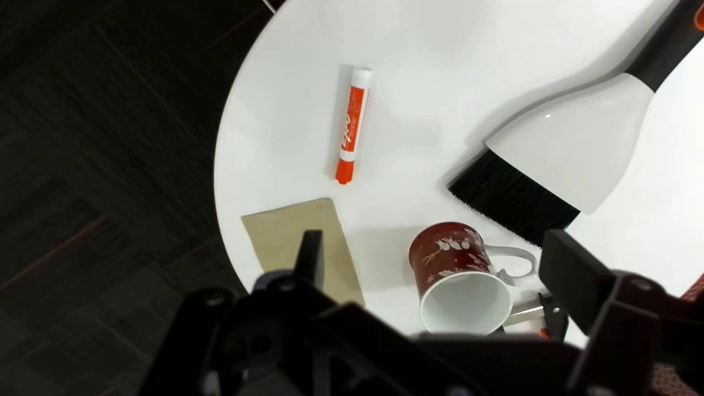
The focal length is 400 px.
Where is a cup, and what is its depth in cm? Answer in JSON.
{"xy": [463, 287], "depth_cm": 46.5}
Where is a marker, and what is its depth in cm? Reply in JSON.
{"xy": [363, 73], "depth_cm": 37.2}
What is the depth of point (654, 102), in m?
0.40
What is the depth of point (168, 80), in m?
1.07
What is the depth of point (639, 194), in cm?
45.4
